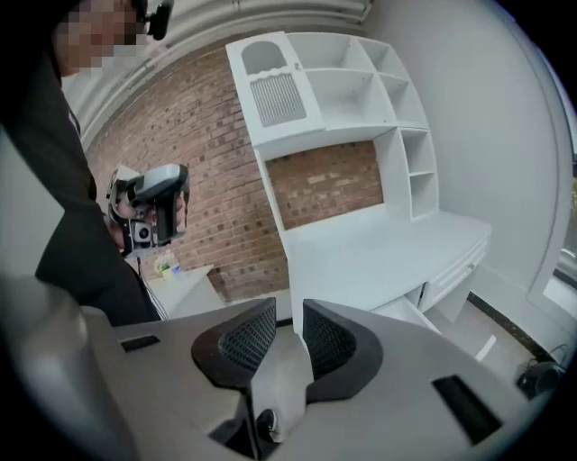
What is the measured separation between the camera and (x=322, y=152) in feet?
2.530

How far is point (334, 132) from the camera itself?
0.516 metres

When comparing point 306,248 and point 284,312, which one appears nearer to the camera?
point 306,248

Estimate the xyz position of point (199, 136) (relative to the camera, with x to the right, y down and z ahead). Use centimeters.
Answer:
(-58.5, -63.0, 68.6)

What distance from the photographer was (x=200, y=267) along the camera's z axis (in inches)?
35.99

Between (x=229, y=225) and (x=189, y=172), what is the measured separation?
457 mm

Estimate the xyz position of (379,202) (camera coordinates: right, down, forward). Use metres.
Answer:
(0.658, -0.224, 0.882)

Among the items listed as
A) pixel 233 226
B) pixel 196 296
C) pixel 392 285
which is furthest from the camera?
pixel 233 226

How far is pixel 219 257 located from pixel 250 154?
73.9 cm

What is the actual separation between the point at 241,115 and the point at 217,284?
1215mm

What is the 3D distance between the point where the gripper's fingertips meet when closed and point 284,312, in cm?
112.1

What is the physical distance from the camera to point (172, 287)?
68.0 cm

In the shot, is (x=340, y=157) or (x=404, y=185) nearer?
(x=404, y=185)

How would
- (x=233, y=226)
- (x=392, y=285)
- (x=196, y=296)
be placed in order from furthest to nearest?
(x=233, y=226) > (x=196, y=296) > (x=392, y=285)

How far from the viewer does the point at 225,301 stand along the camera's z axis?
1025 mm

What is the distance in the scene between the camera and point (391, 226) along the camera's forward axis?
2.123 ft

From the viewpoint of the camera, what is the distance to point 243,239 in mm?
904

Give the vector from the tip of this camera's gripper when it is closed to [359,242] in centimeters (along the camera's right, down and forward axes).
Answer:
(33.8, -0.5, 49.6)

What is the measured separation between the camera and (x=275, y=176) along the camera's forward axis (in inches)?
31.48

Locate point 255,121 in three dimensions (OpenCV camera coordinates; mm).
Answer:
(-131, -434, 434)

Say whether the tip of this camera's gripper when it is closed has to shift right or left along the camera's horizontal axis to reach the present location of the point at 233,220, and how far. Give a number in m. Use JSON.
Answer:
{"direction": "left", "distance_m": 0.358}

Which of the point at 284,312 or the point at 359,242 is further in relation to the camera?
the point at 284,312

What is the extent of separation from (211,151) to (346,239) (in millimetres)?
967

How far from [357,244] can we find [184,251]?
1.160m

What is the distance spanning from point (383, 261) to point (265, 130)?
660mm

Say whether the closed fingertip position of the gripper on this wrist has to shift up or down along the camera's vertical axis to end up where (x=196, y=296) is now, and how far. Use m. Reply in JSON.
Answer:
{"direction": "down", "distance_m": 0.321}

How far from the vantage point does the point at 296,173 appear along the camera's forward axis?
80.1cm
